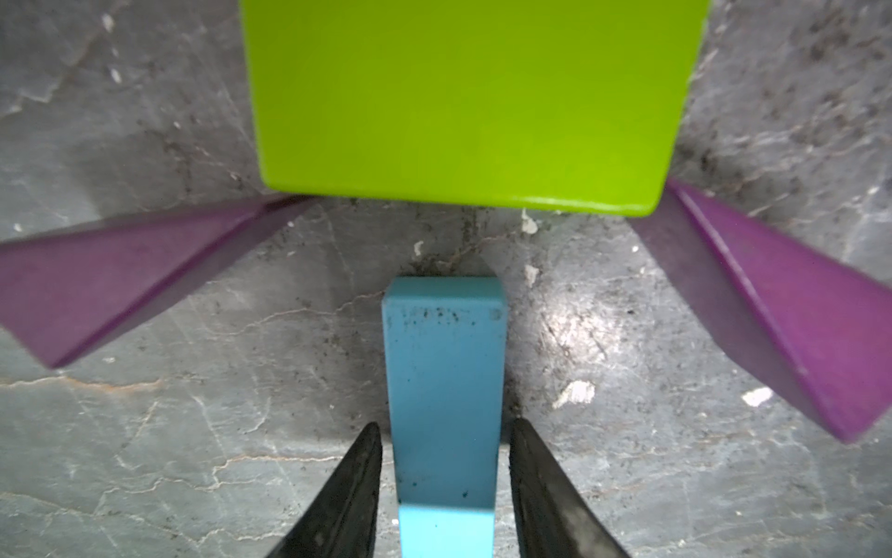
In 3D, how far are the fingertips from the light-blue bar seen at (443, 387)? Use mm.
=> About 32 mm
